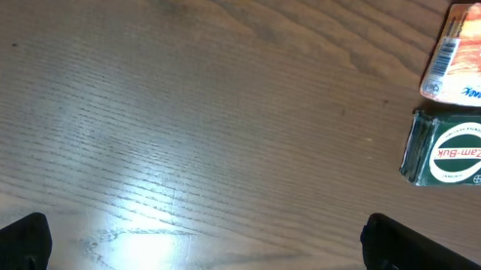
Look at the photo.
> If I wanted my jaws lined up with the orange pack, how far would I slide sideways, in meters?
right 0.201
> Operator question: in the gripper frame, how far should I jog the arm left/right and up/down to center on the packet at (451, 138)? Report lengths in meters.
right 0.205, down 0.055
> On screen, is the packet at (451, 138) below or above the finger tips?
above
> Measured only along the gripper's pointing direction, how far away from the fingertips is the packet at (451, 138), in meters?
0.156
